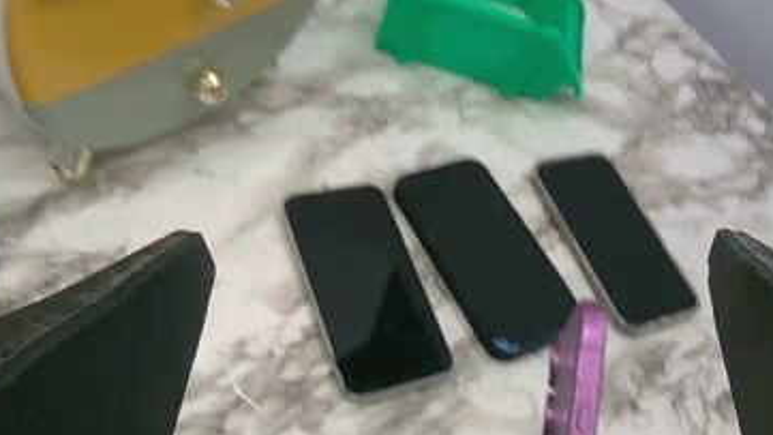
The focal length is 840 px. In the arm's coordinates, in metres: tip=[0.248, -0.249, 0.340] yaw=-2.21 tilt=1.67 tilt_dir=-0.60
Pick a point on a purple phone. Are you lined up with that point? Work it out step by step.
Purple phone: at (579, 350)
Where the gripper would land if it went straight down: below the image
Gap right in the image ≈ 0.055 m
Gap up in the image ≈ 0.035 m
Image right, in the arm's axes = (cos(yaw), sin(yaw)) = (cos(-2.21), sin(-2.21)) = (-0.597, -0.803)
Image up, in the arm's axes = (-sin(yaw), cos(yaw)) = (0.803, -0.597)
Move = gap right × image right + gap up × image up = 0.055 × (-0.597, -0.803) + 0.035 × (0.803, -0.597) = (-0.005, -0.065) m
New position = tip + move = (0.248, -0.249) + (-0.005, -0.065) = (0.243, -0.314) m
Distance to move = √((-0.005)² + (-0.065)²) = 0.065 m
Lined up (within 0.02 m)? 0.065 ≥ 0.02, so no
